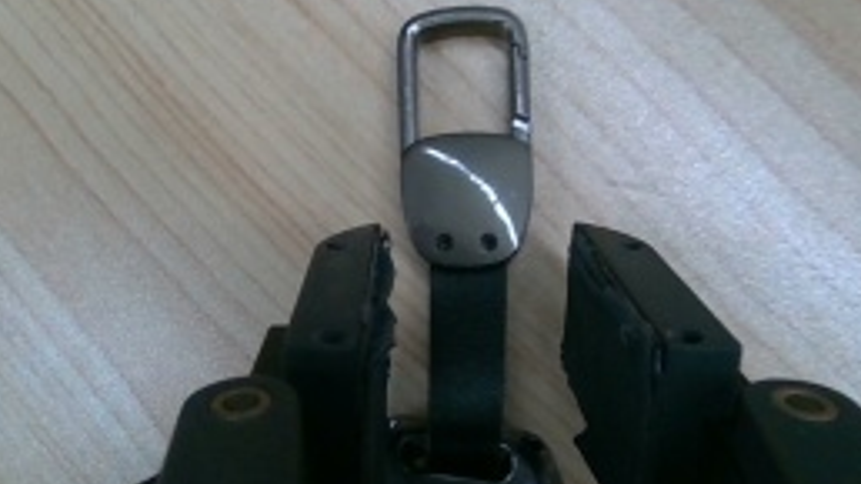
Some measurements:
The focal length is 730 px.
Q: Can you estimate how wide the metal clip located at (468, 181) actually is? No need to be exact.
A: 20 mm.
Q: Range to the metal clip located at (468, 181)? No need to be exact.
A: 112 mm.
